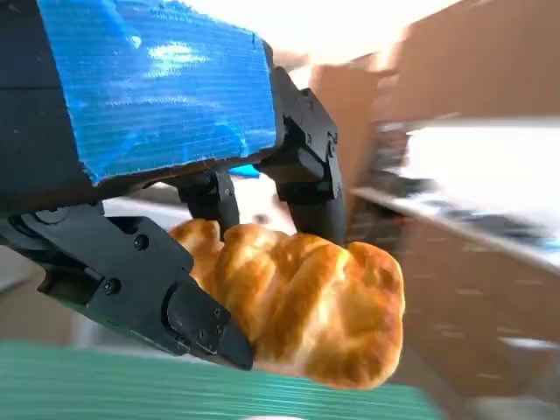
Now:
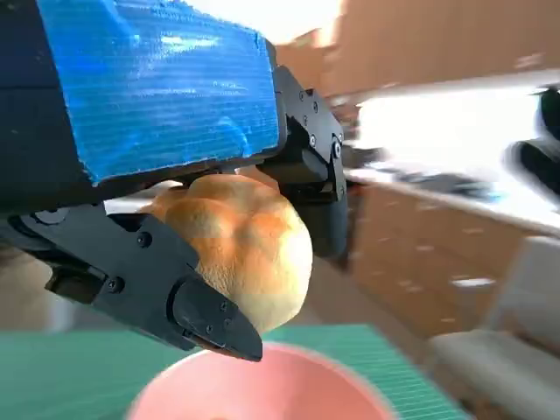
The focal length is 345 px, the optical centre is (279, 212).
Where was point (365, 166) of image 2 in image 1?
[409, 196]
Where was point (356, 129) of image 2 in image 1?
[404, 156]
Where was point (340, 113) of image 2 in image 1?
[388, 139]
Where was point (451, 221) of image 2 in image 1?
[503, 268]
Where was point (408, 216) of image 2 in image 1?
[453, 255]
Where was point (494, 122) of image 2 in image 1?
out of view
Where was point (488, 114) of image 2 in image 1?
[556, 156]
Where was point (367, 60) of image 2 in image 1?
[424, 88]
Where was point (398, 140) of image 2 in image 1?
[449, 173]
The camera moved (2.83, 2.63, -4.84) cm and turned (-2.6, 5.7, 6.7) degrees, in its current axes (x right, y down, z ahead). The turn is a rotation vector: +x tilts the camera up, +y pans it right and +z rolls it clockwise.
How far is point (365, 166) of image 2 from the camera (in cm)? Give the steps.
Match in image 1: (409, 196)
Lens distortion: small
Without the rotation = (409, 196) rotated by (2.6, -5.7, -6.7) degrees = (368, 168)
Disparity in x = 368 - 365 = 3 px, too small to triangulate
Depth by eye ≈ 318.6 cm
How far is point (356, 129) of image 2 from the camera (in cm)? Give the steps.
Match in image 1: (404, 156)
Lens distortion: small
Without the rotation = (404, 156) rotated by (2.6, -5.7, -6.7) degrees = (359, 130)
Disparity in x = 359 - 356 = 3 px, too small to triangulate
Depth by eye ≈ 344.7 cm
